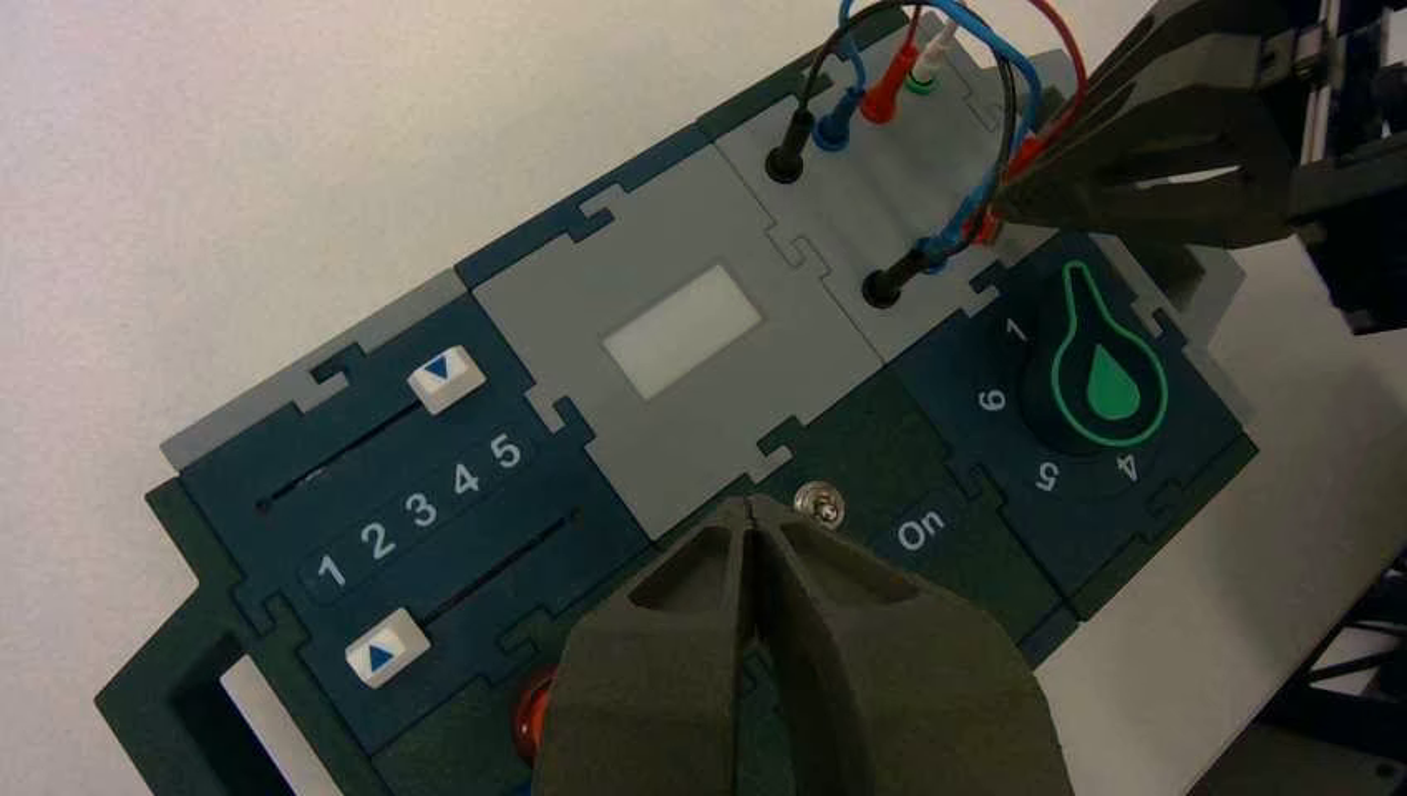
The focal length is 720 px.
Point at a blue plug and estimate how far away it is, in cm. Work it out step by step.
Location: (833, 131)
Endpoints: (826, 150), (846, 90)
Size in pixels = sqrt((846 - 826)**2 + (150 - 90)**2) = 63 px
Physical size ~ 2.2 cm
Depth = focal length * physical size / size in pixels = 720 * 2.2 / 63 = 25.1 cm
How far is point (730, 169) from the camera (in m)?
0.252
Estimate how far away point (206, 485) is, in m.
0.207
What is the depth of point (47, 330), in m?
0.289
